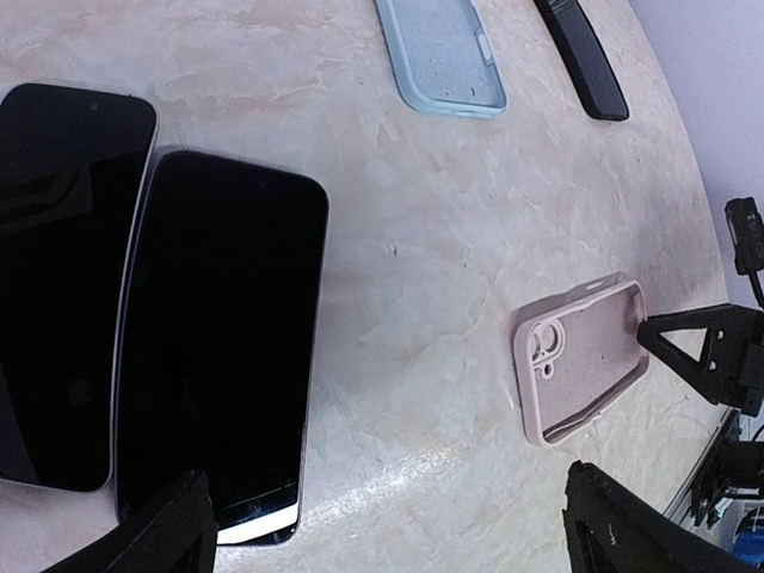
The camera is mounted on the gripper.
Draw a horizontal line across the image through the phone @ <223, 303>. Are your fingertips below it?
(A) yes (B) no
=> (A) yes
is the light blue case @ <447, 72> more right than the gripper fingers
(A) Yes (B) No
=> (A) Yes
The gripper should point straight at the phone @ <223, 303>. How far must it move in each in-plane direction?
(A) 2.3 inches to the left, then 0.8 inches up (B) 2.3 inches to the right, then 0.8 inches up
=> (A) 2.3 inches to the left, then 0.8 inches up
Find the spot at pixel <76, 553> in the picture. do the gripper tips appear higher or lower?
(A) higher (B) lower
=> (A) higher
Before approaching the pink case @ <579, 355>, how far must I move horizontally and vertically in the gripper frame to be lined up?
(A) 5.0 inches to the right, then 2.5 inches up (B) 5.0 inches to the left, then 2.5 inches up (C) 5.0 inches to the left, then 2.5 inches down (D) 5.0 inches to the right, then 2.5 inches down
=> (D) 5.0 inches to the right, then 2.5 inches down
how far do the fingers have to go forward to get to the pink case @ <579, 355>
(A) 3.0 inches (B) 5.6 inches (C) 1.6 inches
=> (B) 5.6 inches
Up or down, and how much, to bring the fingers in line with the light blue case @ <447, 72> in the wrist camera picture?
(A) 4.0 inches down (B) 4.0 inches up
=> (B) 4.0 inches up
